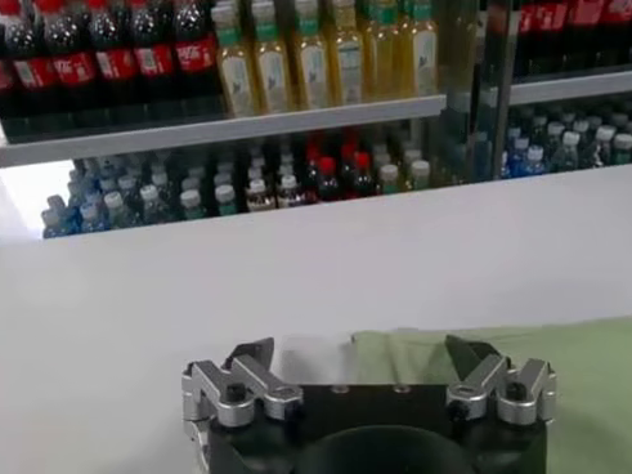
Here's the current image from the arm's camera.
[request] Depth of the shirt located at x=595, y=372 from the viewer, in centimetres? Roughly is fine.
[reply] 20
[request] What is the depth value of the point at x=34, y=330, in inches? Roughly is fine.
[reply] 10
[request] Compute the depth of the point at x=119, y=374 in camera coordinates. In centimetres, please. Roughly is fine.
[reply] 23
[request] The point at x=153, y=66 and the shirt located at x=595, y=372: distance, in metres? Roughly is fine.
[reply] 0.81
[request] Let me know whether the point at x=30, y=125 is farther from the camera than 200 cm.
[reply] no
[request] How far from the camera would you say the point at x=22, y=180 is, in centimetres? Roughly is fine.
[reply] 143
